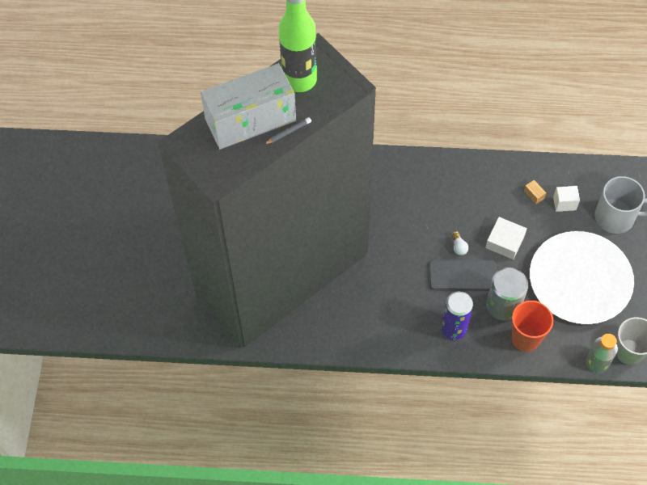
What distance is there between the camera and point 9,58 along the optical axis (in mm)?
3882

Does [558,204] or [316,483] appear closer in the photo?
[316,483]

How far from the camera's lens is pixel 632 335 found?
242.7cm

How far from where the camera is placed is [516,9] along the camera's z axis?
12.973ft

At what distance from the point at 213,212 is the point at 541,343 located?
0.851 m

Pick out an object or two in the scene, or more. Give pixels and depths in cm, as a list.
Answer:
- pen (289, 130): 196.3 cm
- block (566, 198): 255.5 cm

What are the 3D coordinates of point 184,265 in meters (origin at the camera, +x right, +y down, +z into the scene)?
(-0.300, 0.050, 2.542)

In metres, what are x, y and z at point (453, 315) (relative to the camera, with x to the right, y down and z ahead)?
(0.259, 0.146, 2.345)

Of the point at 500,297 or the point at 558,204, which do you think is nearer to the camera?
the point at 500,297

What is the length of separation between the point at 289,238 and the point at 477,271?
1.663 ft

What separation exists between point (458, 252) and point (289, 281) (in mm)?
401

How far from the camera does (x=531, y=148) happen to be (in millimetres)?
3695

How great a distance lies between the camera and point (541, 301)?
2.466 meters

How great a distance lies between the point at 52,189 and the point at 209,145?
0.795 m

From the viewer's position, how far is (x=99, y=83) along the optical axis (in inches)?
150.79

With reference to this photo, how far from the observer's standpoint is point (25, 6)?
156.81 inches

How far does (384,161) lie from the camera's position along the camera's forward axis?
2660mm

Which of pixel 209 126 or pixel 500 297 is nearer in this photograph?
pixel 209 126
